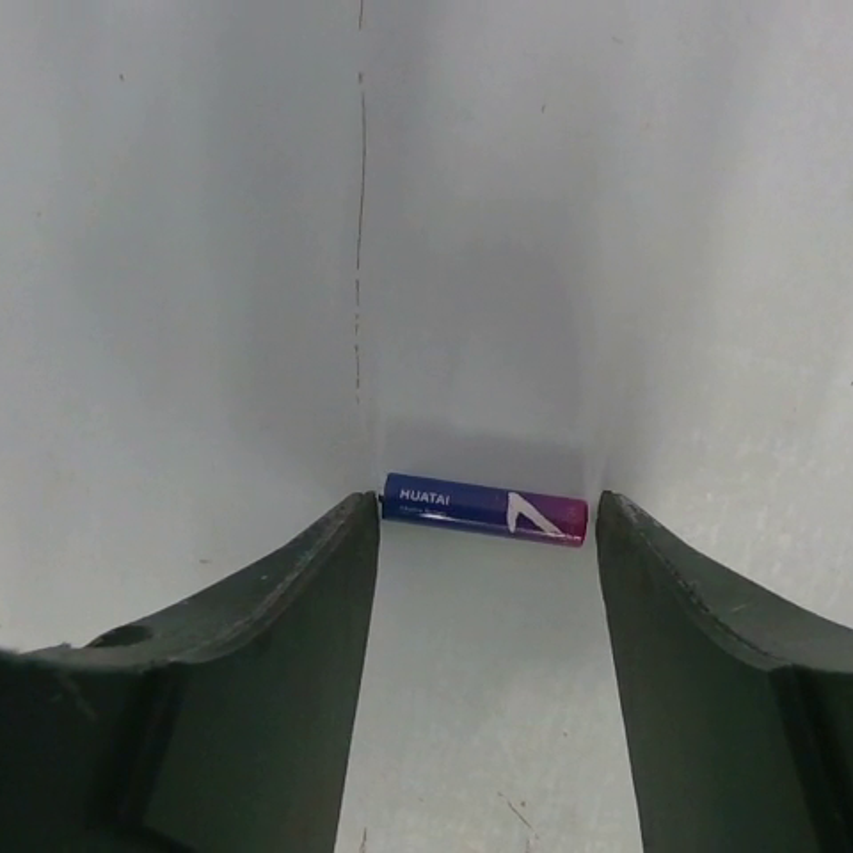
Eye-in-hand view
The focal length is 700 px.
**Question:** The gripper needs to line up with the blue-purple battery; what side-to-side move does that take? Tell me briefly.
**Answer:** Best guess: 0.1 inches to the left.

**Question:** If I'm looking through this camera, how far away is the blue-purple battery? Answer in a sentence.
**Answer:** I'd estimate 5.8 inches.

